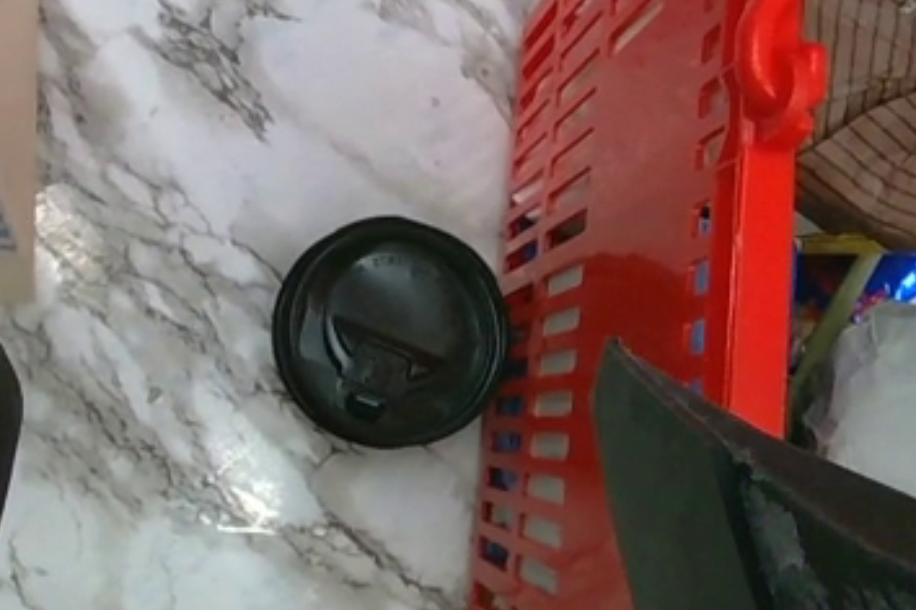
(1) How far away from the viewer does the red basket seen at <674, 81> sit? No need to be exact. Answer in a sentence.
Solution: The distance between the lens and the red basket seen at <674, 81> is 0.29 m.
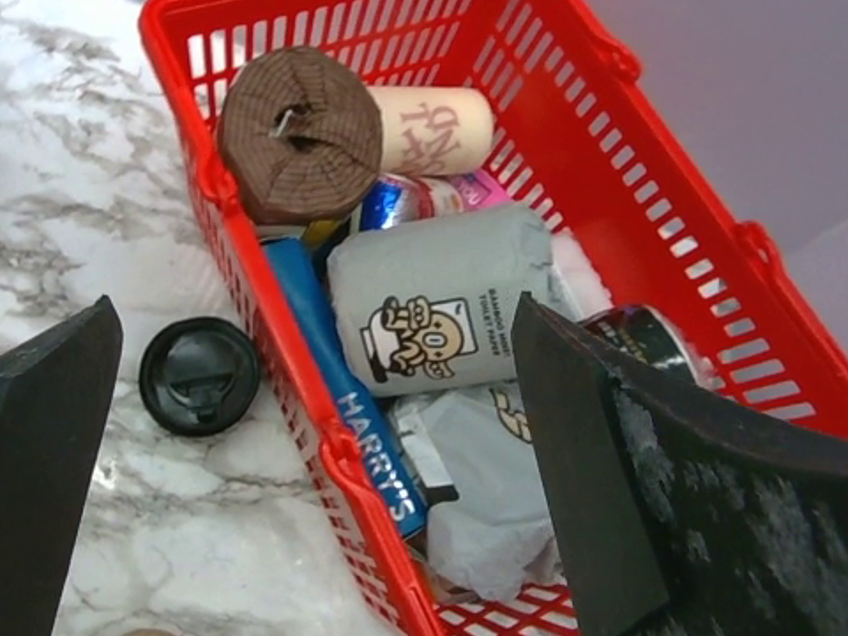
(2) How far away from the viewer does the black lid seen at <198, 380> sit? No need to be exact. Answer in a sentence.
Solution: The distance between the lens and the black lid seen at <198, 380> is 0.55 m.
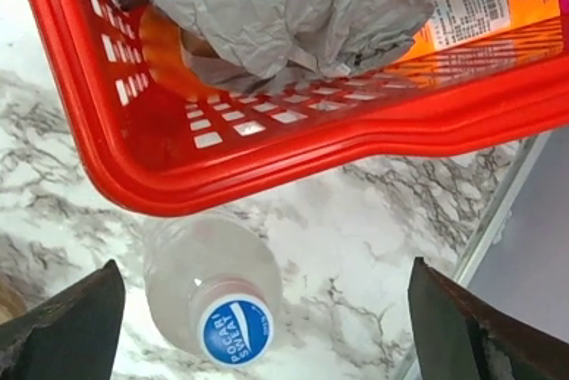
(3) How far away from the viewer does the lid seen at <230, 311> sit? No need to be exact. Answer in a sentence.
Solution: The distance between the lens and the lid seen at <230, 311> is 0.21 m.
